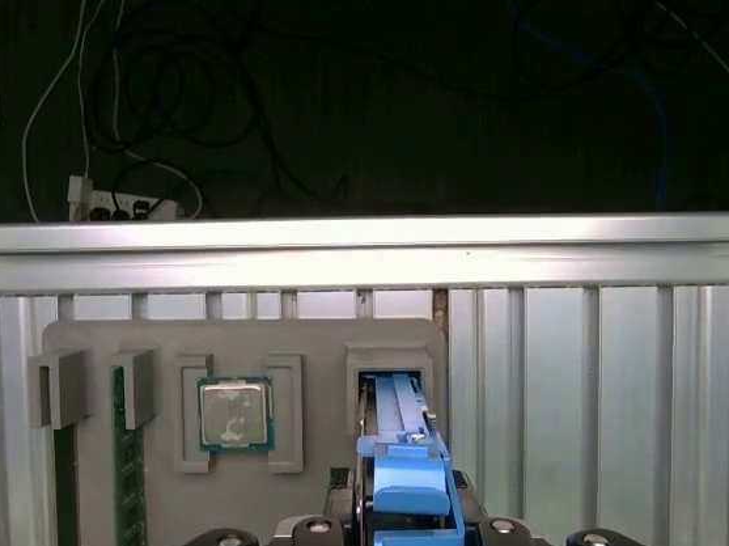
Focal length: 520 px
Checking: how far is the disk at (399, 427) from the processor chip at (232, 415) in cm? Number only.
12.6
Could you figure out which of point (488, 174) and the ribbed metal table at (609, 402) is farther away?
point (488, 174)
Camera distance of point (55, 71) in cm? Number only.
113.1
